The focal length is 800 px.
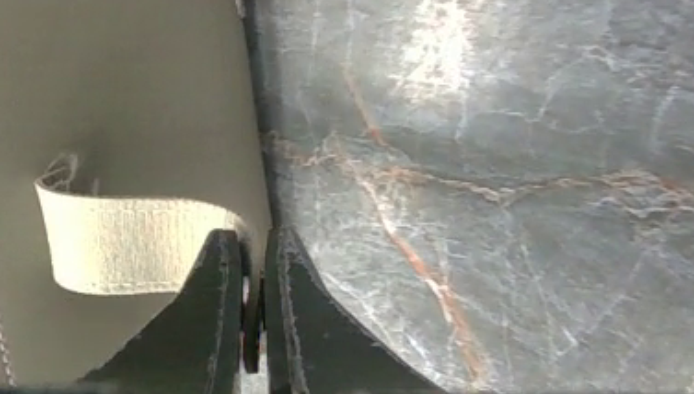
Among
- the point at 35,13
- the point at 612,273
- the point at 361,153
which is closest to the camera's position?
the point at 35,13

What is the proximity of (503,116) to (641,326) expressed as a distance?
0.052 meters

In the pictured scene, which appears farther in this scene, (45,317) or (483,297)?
(483,297)

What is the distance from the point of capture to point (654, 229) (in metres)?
0.167

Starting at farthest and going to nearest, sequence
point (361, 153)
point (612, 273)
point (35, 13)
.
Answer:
1. point (361, 153)
2. point (612, 273)
3. point (35, 13)

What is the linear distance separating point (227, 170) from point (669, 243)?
99mm

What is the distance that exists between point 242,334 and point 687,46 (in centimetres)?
10.5

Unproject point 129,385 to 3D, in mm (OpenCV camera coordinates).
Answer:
(-21, 18, 77)

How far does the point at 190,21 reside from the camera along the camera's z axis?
0.592 feet

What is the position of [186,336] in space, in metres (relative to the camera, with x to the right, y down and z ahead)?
(-0.019, 0.016, 0.092)

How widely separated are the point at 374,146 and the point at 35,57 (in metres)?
0.080

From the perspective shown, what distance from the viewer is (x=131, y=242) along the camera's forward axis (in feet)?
0.506

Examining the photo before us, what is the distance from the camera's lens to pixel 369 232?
0.654 ft

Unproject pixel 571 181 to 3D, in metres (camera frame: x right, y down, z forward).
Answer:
(0.046, -0.003, 0.172)

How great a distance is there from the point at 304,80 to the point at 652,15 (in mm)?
79

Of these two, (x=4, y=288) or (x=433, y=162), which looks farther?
(x=433, y=162)

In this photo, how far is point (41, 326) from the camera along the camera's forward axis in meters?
0.167

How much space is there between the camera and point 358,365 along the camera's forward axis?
85mm

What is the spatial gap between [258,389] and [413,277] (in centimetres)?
10.8

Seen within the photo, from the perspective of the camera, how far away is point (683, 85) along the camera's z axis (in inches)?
6.16

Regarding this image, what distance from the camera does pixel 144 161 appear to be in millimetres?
176

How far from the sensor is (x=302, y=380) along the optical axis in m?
0.079
